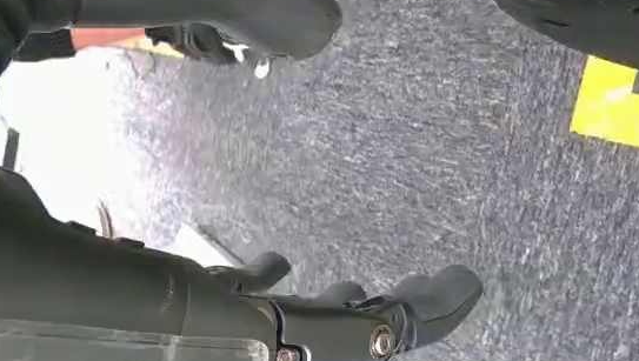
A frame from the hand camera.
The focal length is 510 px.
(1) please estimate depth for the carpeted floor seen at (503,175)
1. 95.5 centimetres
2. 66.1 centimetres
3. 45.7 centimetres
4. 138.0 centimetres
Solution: 2
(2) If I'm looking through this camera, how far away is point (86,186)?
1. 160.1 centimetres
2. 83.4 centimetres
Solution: 1
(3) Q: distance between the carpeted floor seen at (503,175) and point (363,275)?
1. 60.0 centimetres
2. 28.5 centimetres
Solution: 2
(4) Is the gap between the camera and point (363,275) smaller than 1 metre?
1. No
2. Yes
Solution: 2
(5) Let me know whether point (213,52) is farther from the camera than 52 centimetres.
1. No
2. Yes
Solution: 2
